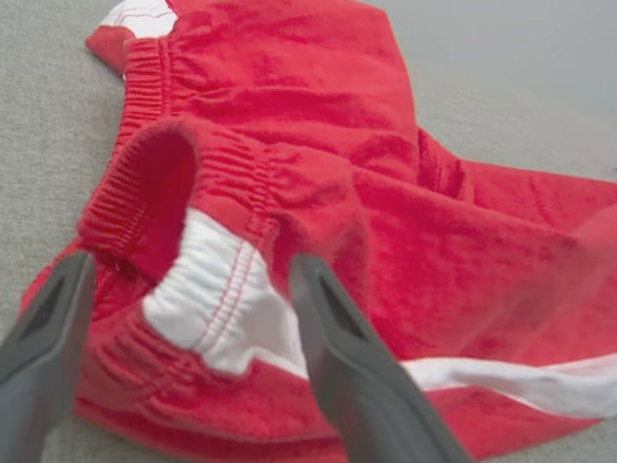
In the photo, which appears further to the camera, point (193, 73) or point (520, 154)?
point (520, 154)

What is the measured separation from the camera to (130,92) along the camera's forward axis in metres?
0.191

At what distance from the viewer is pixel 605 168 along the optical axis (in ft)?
1.525

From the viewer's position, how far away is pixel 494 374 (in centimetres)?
18.4

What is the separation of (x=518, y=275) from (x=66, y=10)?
0.873 feet

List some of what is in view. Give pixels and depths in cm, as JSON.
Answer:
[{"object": "garment", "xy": [378, 186], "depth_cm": 17.4}]

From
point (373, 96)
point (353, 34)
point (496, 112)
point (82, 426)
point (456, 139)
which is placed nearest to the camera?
point (82, 426)

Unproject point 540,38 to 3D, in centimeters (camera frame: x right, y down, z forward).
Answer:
(37.0, -31.4, 91.3)

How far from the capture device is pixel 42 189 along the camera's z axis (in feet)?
0.561

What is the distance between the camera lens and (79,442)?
125 mm

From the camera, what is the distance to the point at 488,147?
14.86 inches

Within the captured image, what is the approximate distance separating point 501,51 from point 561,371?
81.2 cm

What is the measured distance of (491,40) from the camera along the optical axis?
88.4 cm

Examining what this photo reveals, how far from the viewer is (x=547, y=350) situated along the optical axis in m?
0.208

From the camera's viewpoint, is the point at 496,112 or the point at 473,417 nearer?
the point at 473,417

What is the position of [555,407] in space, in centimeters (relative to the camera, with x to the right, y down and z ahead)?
(8.6, 6.2, 20.1)

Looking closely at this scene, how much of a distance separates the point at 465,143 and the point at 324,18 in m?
0.163

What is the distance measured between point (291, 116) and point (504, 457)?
144 mm
